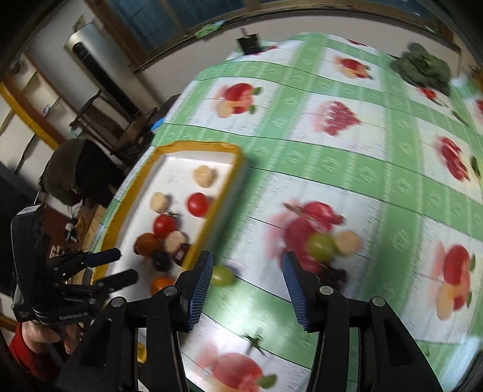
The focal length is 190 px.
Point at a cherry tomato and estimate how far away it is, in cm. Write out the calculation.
Position in the image: (198, 202)
Edge pixels: (192, 214), (203, 194)
Size in the image = sqrt((203 - 192)**2 + (214 - 194)**2) = 23 px
Real size ~ 2.9 cm
Distance = focal length * real size / size in the image = 190 * 2.9 / 23 = 24.0 cm
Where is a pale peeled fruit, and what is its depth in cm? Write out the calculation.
Position in the image: (205, 176)
Edge pixels: (198, 184), (209, 167)
Size in the image = sqrt((209 - 198)**2 + (184 - 167)**2) = 20 px
Real size ~ 2.8 cm
Distance = focal length * real size / size in the image = 190 * 2.8 / 20 = 26.6 cm
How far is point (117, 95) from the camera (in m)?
1.145
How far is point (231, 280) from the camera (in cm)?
18.0
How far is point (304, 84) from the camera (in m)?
0.287
